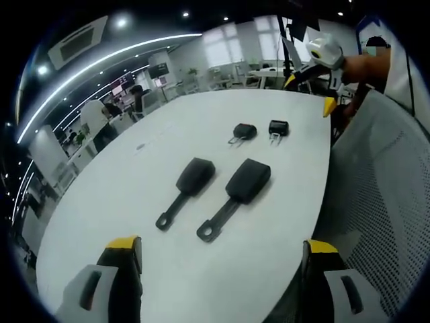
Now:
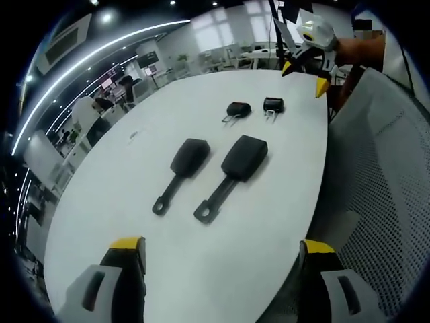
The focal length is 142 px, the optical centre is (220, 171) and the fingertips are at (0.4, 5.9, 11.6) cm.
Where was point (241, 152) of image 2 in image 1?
[245, 175]
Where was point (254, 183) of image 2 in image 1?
[256, 205]
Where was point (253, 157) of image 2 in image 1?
[256, 181]
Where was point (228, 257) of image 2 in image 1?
[226, 274]
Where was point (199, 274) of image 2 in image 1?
[198, 287]
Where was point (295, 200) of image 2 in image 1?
[294, 223]
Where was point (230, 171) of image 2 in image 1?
[233, 193]
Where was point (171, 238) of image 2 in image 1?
[173, 253]
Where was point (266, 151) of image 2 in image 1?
[269, 175]
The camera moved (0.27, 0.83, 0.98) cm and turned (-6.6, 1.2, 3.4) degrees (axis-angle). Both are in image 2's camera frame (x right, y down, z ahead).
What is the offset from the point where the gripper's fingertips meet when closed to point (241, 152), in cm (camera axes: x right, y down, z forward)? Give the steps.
Same point in image 1: (245, 175)
Lens distortion: small
With the camera's turn undone = (245, 175) rotated by (6.6, -1.2, -3.4) degrees = (242, 157)
Parallax in y = 157 - 152 = 5 px, too small to triangulate
Estimated depth ≈ 21.8 cm
Right of the camera = (x - centre x) · depth / focal length = (241 - 220) · 21.8 / 142 = 3.2 cm
Down from the camera = (y - centre y) · depth / focal length = (152 - 171) · 21.8 / 142 = -2.9 cm
From the fingertips = (right, down, depth) - fingertips = (3.2, -2.9, 21.8) - (0.4, 5.9, 11.6) = (2.8, -8.8, 10.2) cm
Would closing now pinch that exact spot? no
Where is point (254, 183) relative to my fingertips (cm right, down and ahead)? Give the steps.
Same point in image 1: (256, 205)
Lens distortion: small
With the camera's turn undone = (256, 205) rotated by (6.6, -1.2, -3.4) degrees = (254, 186)
Parallax in y = 186 - 183 = 3 px, too small to triangulate
Estimated depth ≈ 20.7 cm
Right of the camera = (x - centre x) · depth / focal length = (254 - 220) · 20.7 / 142 = 5.0 cm
Down from the camera = (y - centre y) · depth / focal length = (183 - 171) · 20.7 / 142 = 1.7 cm
From the fingertips = (right, down, depth) - fingertips = (5.0, 1.7, 20.7) - (0.4, 5.9, 11.6) = (4.6, -4.2, 9.1) cm
Would closing now pinch that exact spot? no
